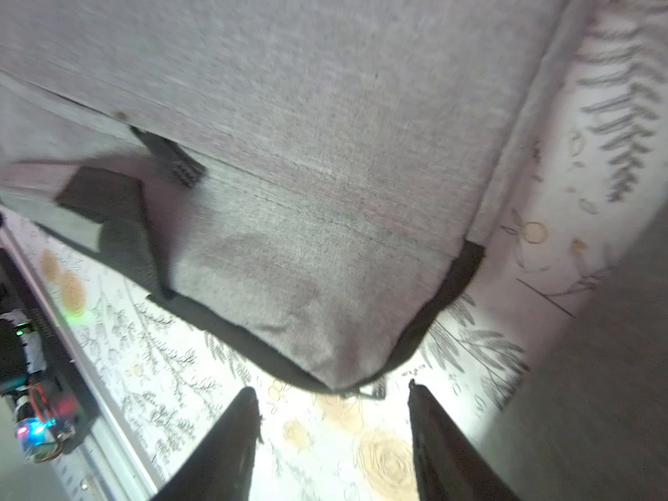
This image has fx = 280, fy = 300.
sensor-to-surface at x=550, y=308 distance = 12 centimetres
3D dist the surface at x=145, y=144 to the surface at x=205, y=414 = 17 centimetres
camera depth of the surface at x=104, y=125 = 13 centimetres
